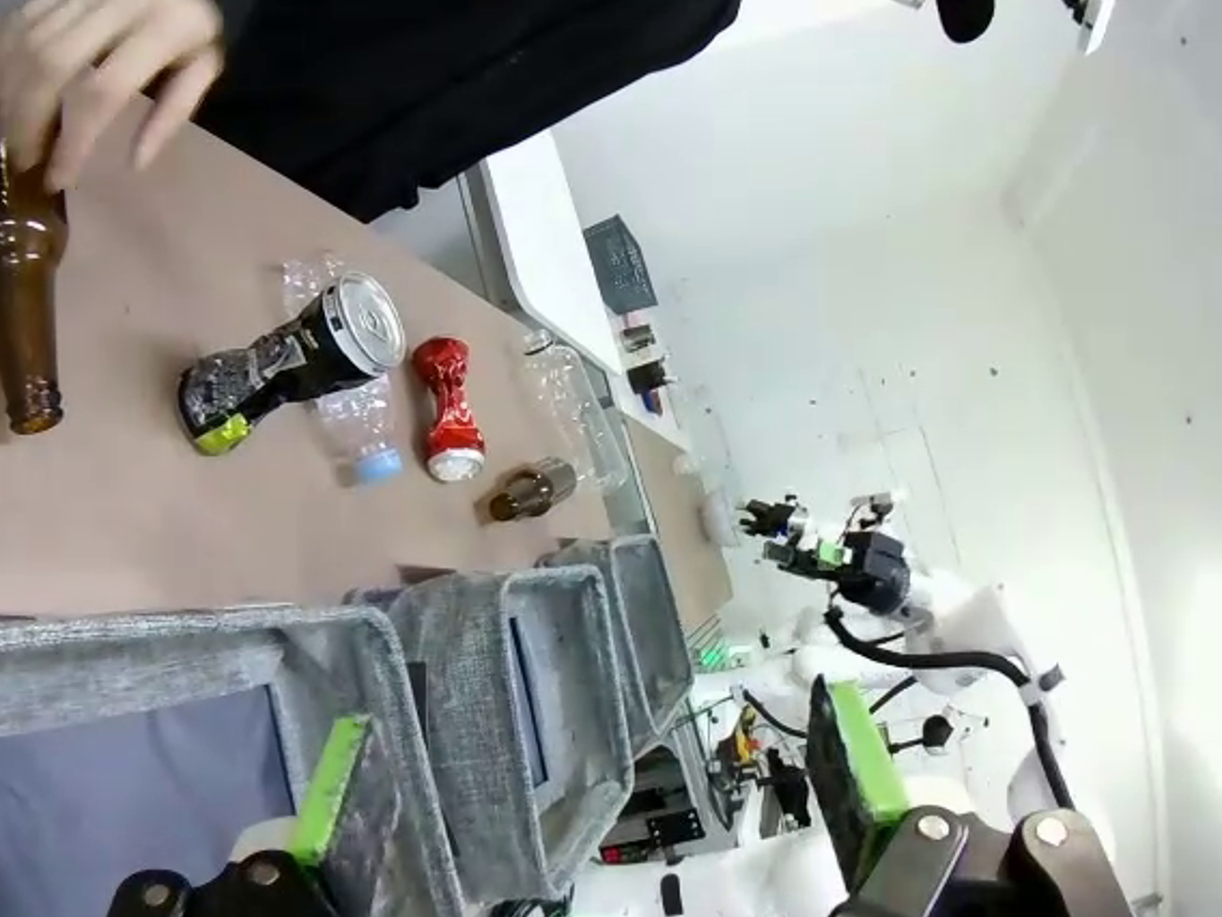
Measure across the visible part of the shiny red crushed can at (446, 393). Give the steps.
True size: about 13.4 cm
Opposite edges: (439, 336), (459, 481)
Size in pixels = sqrt((459 - 439)^2 + (481 - 336)^2) = 146 px
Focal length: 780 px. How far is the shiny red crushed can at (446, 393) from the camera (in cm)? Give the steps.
Distance from the camera = focal length * true size / size in pixels = 780 * 13.4 / 146 = 71.6 cm
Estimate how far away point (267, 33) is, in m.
0.520
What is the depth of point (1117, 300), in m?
2.453
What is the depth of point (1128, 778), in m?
2.814
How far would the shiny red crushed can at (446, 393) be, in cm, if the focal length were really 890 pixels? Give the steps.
Distance from the camera = focal length * true size / size in pixels = 890 * 13.4 / 146 = 81.7 cm
